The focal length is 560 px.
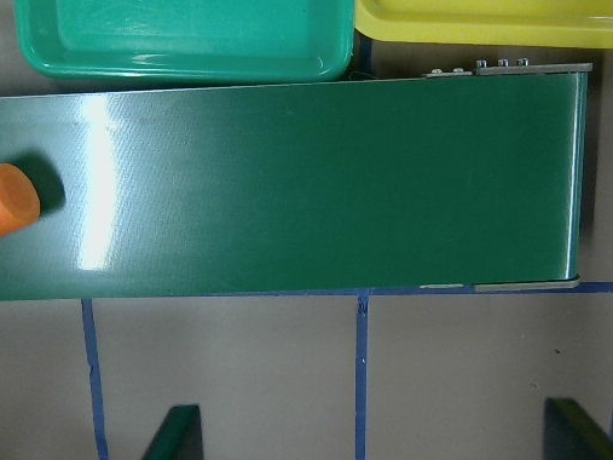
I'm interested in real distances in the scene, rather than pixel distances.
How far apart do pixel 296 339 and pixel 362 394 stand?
8.0cm

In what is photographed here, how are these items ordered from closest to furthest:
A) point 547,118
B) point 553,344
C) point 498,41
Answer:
point 547,118 < point 498,41 < point 553,344

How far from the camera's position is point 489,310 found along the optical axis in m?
0.49

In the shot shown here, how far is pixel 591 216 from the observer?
0.47 m

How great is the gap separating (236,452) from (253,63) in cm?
35.6

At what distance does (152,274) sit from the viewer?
0.42 metres

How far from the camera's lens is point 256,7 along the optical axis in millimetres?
430

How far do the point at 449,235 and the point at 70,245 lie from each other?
275 mm

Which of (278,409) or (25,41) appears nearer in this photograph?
(25,41)

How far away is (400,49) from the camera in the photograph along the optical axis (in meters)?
0.44

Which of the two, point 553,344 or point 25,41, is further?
point 553,344

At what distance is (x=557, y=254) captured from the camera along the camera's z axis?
1.319 ft

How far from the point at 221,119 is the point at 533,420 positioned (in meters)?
0.39

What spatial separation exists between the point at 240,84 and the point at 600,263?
0.34 m

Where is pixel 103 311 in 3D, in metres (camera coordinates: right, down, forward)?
(-0.179, 0.072, 0.507)

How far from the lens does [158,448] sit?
125 mm

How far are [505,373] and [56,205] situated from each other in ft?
1.32

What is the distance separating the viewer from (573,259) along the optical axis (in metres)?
0.40

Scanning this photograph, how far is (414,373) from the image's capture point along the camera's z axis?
51.1cm

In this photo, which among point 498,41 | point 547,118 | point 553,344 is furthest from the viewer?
point 553,344

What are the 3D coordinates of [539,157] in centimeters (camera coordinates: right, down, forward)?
(16.3, -5.0, 38.7)

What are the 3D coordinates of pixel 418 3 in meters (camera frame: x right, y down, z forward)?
(0.087, -0.175, 0.427)

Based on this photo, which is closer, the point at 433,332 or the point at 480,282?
the point at 480,282
